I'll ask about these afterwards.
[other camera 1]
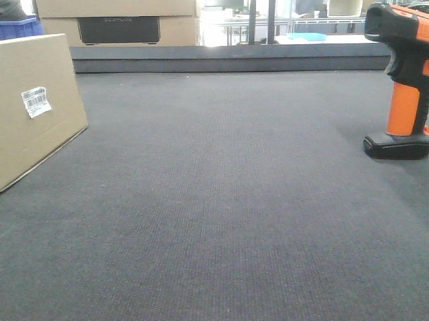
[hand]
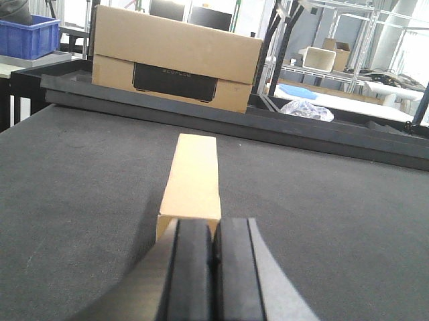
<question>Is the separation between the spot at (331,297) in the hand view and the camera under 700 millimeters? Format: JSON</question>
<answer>{"value": true}</answer>
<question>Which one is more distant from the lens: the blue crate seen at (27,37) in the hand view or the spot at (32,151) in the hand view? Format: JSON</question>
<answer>{"value": "blue crate seen at (27,37) in the hand view"}</answer>
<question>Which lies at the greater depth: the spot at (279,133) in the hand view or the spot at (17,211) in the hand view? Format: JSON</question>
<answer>{"value": "spot at (279,133) in the hand view"}</answer>
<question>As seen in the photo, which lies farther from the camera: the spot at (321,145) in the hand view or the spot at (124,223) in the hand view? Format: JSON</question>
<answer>{"value": "spot at (321,145) in the hand view"}</answer>
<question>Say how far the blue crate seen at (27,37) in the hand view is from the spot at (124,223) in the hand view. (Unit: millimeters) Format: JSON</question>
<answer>{"value_mm": 1363}</answer>
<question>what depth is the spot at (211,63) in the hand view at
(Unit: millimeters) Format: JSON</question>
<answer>{"value_mm": 974}</answer>
